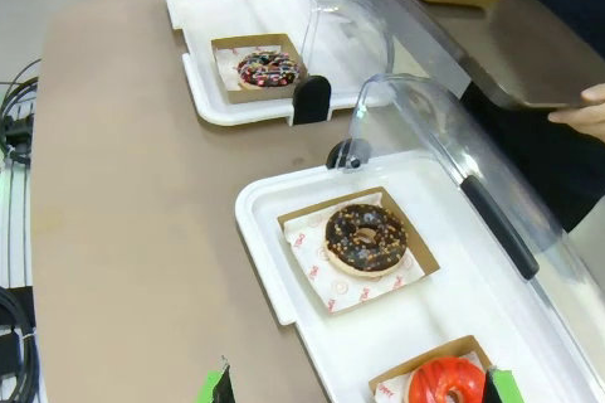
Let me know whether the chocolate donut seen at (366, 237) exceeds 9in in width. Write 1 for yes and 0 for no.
0
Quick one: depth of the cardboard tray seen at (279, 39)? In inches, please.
27.1
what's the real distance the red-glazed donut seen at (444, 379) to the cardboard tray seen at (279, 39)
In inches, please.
22.9
